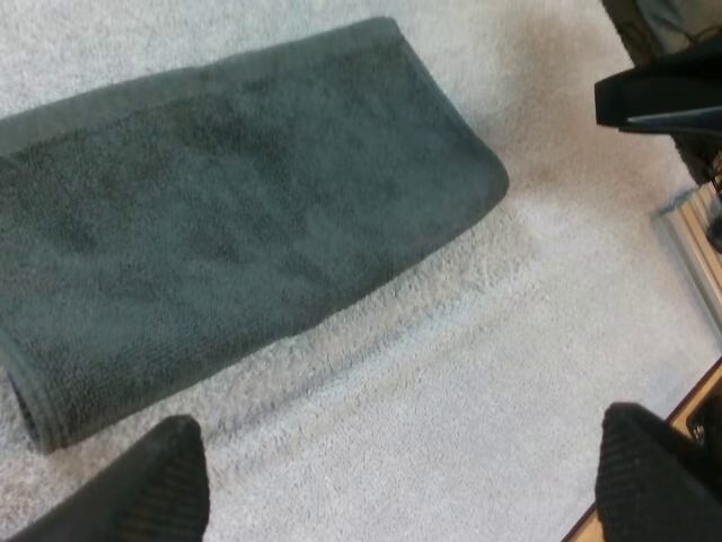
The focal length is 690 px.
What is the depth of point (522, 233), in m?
0.45
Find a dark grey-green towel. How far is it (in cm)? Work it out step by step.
Position in the image: (194, 213)
Edges: (157, 76), (284, 335)
Apparent size = √((284 − 157)² + (335 − 76)²) = 288 px
True size ≈ 14.0 cm
Depth = focal length × true size / apparent size = 690 × 14.0 / 288 = 33.5 cm
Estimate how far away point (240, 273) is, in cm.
33.1
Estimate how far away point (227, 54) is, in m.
0.36
